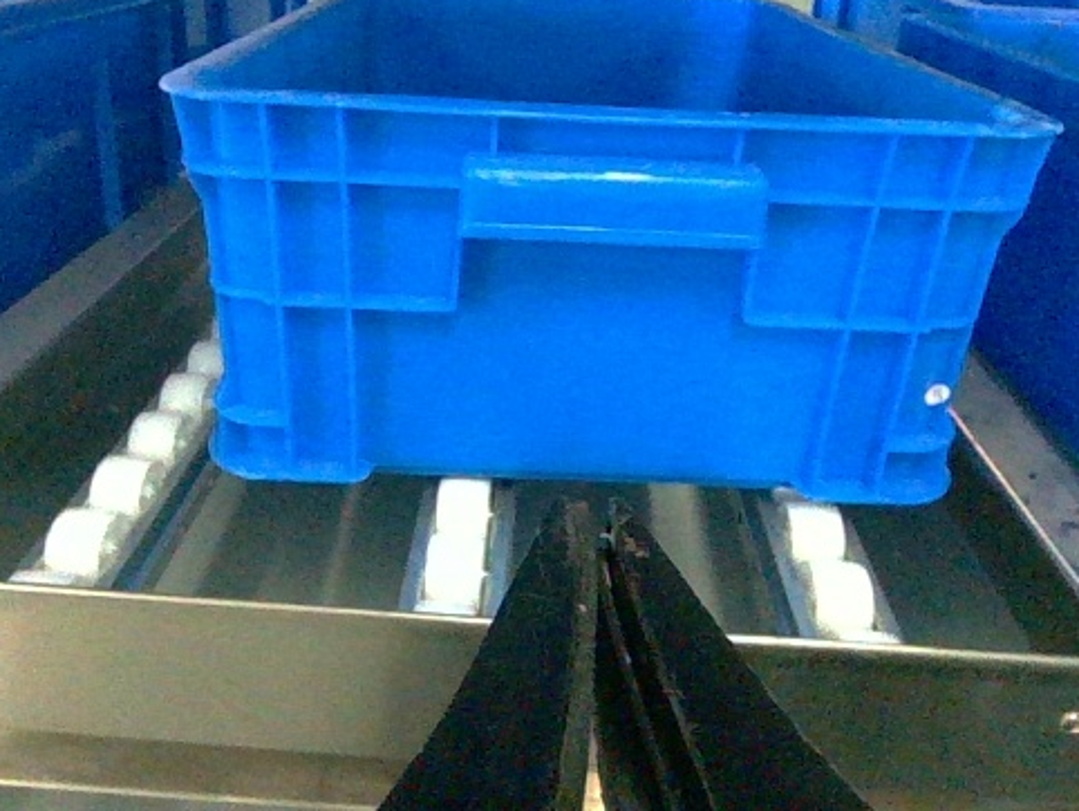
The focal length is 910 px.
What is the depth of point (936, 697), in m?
0.286
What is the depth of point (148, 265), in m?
0.551
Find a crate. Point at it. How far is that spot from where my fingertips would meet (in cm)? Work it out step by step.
Where the fingertips would meet: at (596, 499), depth ≈ 10.0 cm
Crate: at (614, 274), depth ≈ 33.3 cm
Ahead = object depth − fingertip depth = 33.3 − 10.0 = 23.3 cm
Right of the fingertips ≈ 2.7 cm
Down from the fingertips ≈ -3.0 cm
Straight-line distance = √(ahead² + right² + down²) = √(23.3² + 2.7² + (-3.0)²) = 23.6 cm
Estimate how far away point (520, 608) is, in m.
0.080
